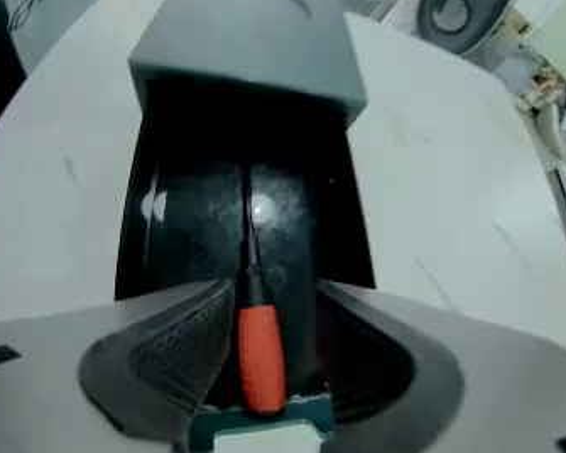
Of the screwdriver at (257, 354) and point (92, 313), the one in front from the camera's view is point (92, 313).
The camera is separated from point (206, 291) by 0.10m.
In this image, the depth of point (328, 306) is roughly 0.10m.
